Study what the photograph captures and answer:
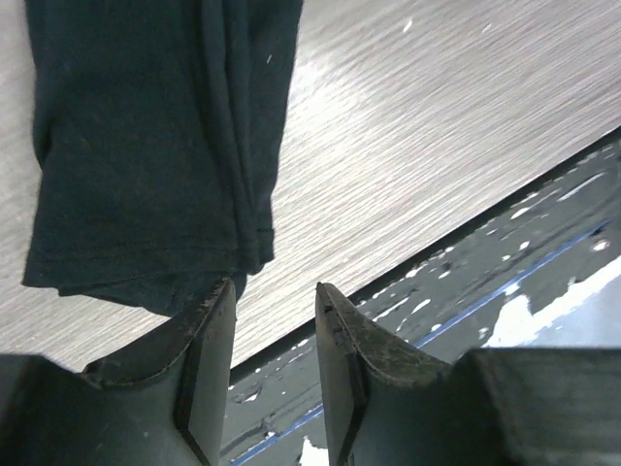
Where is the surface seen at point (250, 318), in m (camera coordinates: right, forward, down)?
(-0.035, 0.240, 0.050)

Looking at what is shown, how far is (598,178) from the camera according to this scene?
1.027 ft

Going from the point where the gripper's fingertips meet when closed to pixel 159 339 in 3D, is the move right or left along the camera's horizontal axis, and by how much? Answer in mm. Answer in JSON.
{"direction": "left", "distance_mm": 19}

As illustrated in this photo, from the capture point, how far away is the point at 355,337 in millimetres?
91

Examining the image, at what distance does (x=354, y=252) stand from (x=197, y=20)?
0.486 ft

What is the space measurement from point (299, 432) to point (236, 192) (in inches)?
7.22

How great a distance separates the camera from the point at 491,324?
0.327 metres

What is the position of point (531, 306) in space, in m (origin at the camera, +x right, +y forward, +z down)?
(0.171, 0.337, 0.057)

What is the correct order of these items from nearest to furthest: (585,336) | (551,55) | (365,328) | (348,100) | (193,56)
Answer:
(365,328) → (193,56) → (348,100) → (551,55) → (585,336)

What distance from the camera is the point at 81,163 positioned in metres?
0.171

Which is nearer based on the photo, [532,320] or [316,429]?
[316,429]

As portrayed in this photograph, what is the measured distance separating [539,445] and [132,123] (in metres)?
0.183

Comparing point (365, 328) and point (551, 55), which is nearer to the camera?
point (365, 328)

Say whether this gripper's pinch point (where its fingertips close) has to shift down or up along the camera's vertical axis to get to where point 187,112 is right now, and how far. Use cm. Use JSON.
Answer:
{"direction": "up", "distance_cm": 7.2}

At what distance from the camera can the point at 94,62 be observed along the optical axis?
160 millimetres

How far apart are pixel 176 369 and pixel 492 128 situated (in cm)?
24.6

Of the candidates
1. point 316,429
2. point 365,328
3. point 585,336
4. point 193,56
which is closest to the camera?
point 365,328

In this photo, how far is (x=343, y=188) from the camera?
232 millimetres

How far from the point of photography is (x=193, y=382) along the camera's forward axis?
7.2 centimetres

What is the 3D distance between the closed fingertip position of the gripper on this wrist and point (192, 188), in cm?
7.5

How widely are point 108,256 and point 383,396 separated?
17.2cm

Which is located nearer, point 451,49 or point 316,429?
point 451,49

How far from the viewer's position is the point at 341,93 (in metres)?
0.210

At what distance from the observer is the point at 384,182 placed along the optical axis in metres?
0.241

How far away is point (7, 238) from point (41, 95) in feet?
0.211

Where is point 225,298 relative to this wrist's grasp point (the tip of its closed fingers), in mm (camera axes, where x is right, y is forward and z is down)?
(-11, -29, 0)

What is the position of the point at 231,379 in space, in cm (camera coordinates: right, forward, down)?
(-4.8, 25.2, 8.9)
